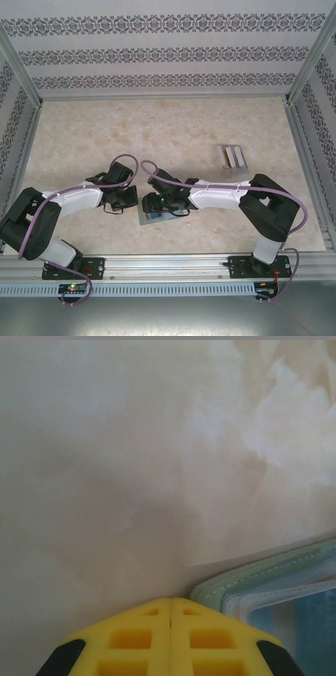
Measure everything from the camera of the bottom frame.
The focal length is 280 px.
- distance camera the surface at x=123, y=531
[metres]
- 0.075 metres
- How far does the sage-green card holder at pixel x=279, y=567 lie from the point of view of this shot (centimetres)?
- 9.9 centimetres
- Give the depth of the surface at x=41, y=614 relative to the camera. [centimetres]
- 7.2 centimetres
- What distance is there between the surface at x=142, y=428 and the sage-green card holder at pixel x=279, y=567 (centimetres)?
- 6.9 centimetres
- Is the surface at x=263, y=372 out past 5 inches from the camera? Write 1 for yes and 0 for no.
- 0
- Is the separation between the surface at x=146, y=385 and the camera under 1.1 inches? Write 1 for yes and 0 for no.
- 0
